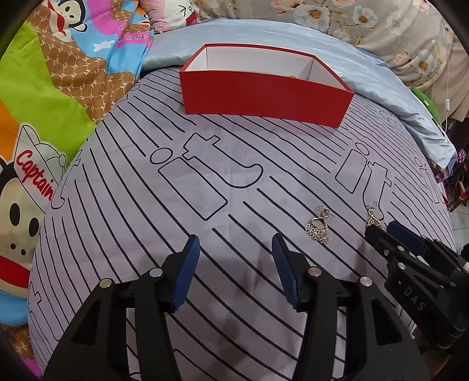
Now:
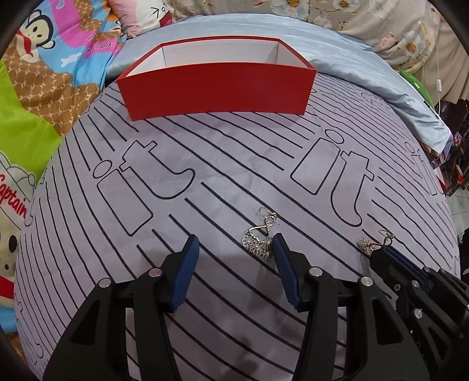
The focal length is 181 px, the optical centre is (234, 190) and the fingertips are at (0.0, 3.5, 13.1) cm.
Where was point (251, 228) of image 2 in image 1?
[313, 218]
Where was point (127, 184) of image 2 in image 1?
[196, 172]
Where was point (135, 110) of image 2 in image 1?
[192, 104]
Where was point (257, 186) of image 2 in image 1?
[313, 183]
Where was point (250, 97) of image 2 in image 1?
[300, 109]
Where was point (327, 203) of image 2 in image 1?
[360, 201]
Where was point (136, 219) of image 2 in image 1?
[210, 204]
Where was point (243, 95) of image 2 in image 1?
[294, 106]
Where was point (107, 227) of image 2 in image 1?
[176, 211]
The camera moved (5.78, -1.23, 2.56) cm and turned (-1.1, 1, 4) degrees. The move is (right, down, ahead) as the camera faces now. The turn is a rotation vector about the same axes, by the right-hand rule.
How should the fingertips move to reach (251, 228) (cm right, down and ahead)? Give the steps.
Match in image 1: (313, 218)
Lens distortion: too large to triangulate
Depth ≈ 13.0 cm
Right of the camera = (x − centre x) × depth ÷ focal length = (251 − 234) × 13.0 ÷ 181 = 1.2 cm
Down from the camera = (y − centre y) × depth ÷ focal length = (228 − 190) × 13.0 ÷ 181 = 2.7 cm
From the fingertips = (right, down, depth) − fingertips = (1.2, 2.7, 13.0) − (0.0, 3.5, 13.1) = (1.2, -0.8, -0.1) cm
Would the fingertips close on that exact spot? yes
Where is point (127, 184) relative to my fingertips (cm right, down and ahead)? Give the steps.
Match in image 1: (196, 172)
Lens distortion: too large to triangulate
Depth ≈ 14.8 cm
Right of the camera ≈ -10.1 cm
Down from the camera ≈ -0.6 cm
From the fingertips = (right, down, depth) − fingertips = (-10.1, -0.6, 14.8) − (0.0, 3.5, 13.1) = (-10.1, -4.1, 1.7) cm
Would the fingertips close on that exact spot? no
